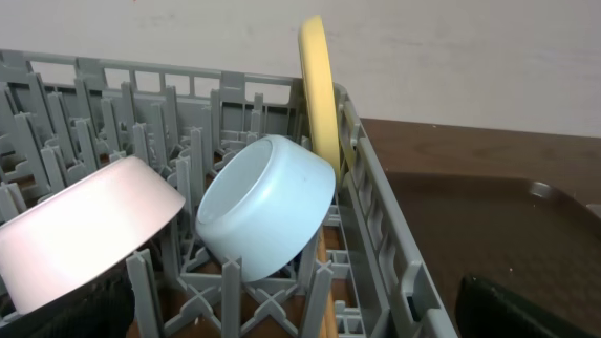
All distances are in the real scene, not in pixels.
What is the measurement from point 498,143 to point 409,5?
0.932 ft

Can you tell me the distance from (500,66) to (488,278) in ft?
1.423

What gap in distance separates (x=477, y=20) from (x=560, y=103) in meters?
0.248

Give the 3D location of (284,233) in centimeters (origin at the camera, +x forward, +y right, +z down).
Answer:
(22.1, -1.0, 4.2)

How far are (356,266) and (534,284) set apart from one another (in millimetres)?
183

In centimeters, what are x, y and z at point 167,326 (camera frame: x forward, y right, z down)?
(22.9, -9.2, 10.8)

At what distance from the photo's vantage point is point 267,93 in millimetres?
500

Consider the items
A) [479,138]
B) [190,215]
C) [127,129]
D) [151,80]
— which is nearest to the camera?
[190,215]

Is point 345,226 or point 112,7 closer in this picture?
point 345,226

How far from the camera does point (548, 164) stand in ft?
1.841

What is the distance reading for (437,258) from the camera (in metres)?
0.339

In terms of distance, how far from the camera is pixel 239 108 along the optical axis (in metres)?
0.469

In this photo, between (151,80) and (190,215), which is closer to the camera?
(190,215)

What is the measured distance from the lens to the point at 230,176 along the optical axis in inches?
10.81

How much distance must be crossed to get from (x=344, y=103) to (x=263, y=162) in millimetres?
186

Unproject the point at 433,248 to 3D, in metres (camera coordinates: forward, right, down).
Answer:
(0.352, 0.136, 0.081)

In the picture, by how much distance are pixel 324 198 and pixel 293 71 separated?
0.398 metres

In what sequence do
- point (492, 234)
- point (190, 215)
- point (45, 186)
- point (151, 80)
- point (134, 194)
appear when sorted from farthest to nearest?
point (151, 80) > point (492, 234) > point (45, 186) > point (190, 215) > point (134, 194)

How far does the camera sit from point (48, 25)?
0.521 metres

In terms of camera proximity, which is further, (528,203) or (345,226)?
(528,203)

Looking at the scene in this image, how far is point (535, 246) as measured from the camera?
374mm

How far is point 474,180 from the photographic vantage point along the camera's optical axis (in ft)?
1.554

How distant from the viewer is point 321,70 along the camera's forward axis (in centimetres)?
30.7
